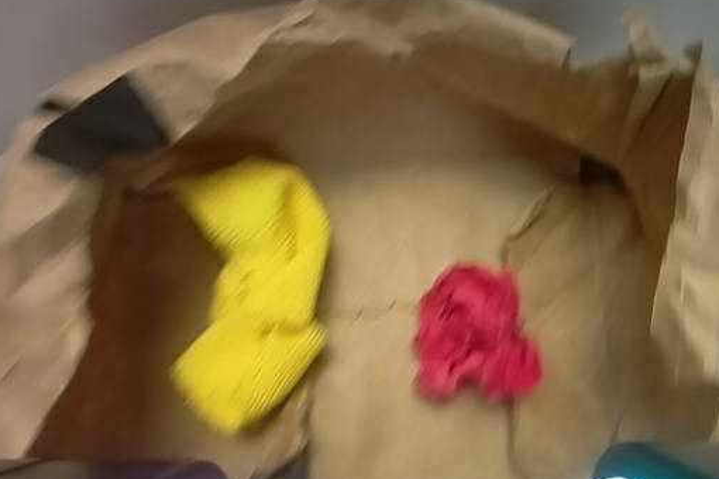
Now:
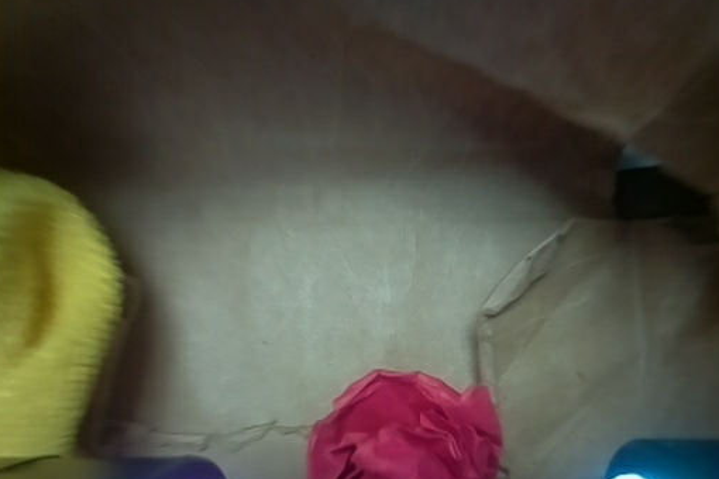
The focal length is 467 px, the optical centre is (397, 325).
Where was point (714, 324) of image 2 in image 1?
[636, 241]
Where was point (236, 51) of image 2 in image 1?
[378, 100]
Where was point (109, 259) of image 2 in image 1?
[323, 208]
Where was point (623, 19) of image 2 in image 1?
[568, 98]
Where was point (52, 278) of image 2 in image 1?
[297, 218]
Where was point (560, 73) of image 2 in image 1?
[544, 117]
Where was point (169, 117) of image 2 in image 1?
[335, 134]
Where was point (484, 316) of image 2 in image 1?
[508, 240]
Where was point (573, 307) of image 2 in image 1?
[557, 235]
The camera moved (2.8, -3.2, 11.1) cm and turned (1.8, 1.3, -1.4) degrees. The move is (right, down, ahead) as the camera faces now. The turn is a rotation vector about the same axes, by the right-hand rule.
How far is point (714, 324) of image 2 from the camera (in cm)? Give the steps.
In image 1: (636, 241)
Lens distortion: too large to triangulate
Depth ≈ 12.6 cm
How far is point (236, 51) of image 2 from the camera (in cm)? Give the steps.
In image 1: (378, 100)
Lens distortion: too large to triangulate
Depth ≈ 11.2 cm
